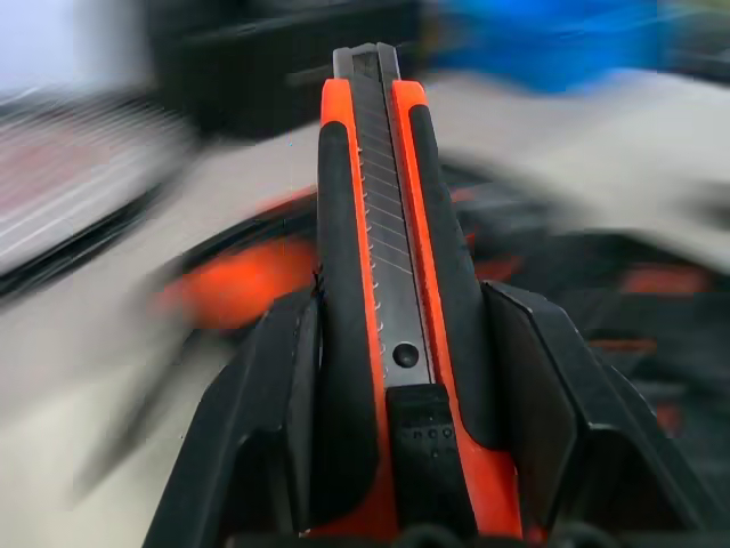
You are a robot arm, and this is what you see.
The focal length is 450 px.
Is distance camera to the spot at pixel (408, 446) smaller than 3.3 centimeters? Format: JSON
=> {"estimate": false}
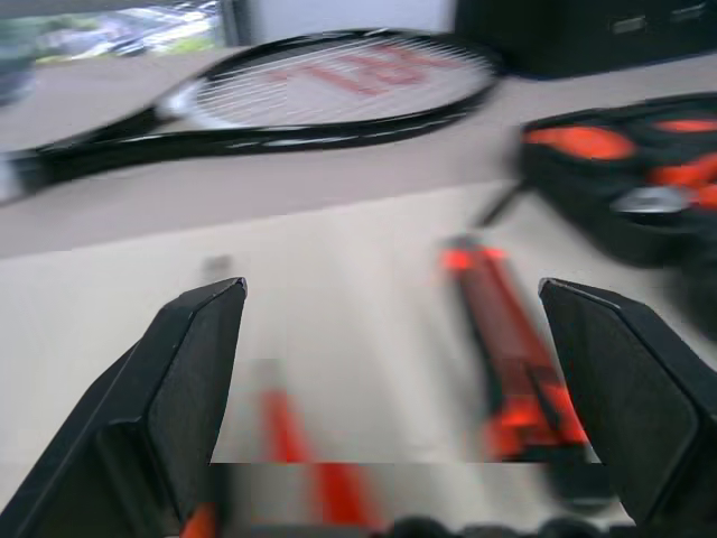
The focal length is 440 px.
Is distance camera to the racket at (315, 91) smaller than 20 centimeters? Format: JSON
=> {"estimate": false}
